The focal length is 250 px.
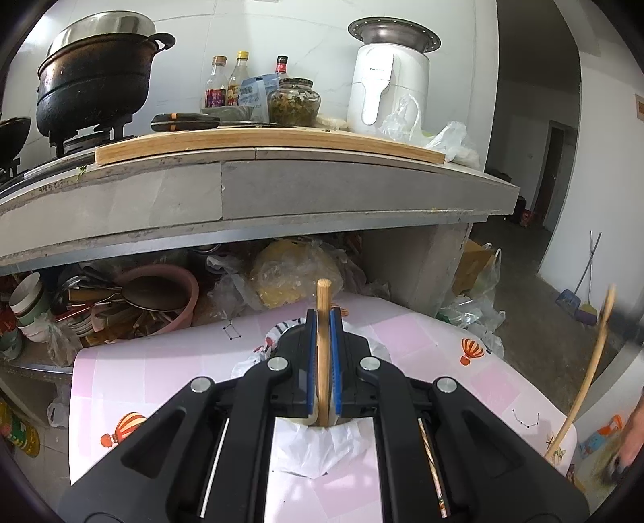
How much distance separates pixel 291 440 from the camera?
5.11 inches

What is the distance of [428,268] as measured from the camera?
0.50 m

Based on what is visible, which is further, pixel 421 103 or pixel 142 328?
pixel 421 103

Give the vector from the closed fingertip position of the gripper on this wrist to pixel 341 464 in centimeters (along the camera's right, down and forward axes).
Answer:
(1.3, 12.0, 0.4)

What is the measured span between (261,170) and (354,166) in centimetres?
9.9

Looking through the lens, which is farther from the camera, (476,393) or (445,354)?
(445,354)

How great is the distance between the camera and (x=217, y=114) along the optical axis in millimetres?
417

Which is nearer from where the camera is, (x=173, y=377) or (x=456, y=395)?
(x=456, y=395)

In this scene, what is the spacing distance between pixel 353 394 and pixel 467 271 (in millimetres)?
1083

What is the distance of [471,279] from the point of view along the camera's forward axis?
1032mm

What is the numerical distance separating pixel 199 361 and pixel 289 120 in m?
0.52

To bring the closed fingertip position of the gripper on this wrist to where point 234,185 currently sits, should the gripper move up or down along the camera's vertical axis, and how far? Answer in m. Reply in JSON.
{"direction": "up", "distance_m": 0.100}

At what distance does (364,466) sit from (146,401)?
305 millimetres

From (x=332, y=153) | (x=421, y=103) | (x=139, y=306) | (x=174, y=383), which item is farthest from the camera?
(x=421, y=103)

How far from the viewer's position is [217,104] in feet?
1.81

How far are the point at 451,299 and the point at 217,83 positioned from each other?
37.34 inches

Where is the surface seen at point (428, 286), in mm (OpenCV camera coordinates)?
(240, 70, 531)

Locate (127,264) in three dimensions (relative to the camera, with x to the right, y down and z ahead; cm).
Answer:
(-52.0, 2.3, 50.4)

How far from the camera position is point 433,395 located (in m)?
0.06

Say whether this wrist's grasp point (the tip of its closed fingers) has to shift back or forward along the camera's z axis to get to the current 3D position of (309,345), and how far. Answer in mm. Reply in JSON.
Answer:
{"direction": "back", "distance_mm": 36}

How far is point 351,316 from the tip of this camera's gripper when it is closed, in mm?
349

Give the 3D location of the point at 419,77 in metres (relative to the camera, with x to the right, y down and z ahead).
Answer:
(0.260, -0.485, 0.508)

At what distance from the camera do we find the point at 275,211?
9.51 inches

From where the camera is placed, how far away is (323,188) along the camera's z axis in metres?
0.25

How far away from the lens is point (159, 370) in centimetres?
28.2

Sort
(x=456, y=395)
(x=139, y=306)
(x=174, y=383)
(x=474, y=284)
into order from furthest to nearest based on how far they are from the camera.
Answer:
1. (x=474, y=284)
2. (x=139, y=306)
3. (x=174, y=383)
4. (x=456, y=395)

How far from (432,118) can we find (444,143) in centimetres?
66.7
